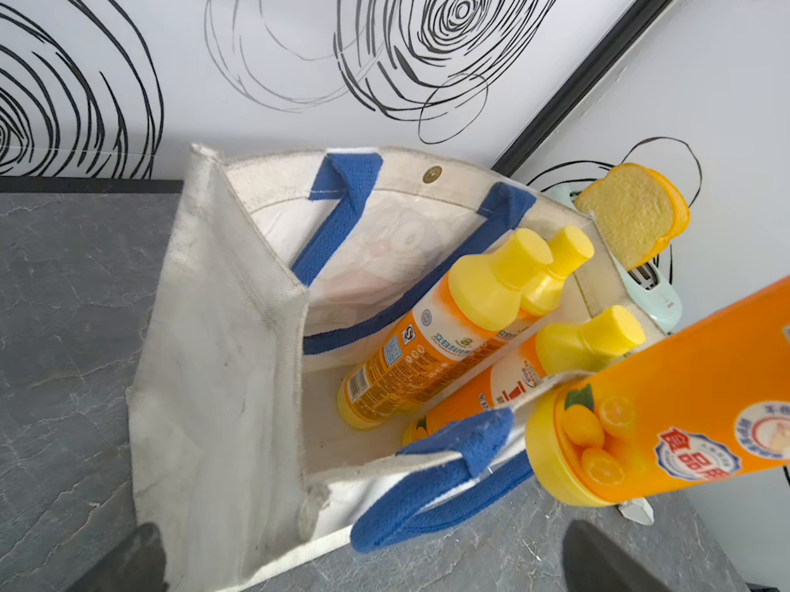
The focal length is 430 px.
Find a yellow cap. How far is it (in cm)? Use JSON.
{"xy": [487, 279], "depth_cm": 27.7}
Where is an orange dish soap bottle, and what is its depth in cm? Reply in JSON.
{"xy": [462, 313], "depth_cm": 28.6}
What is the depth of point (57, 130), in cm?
39.7
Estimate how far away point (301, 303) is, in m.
0.149
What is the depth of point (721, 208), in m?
0.594
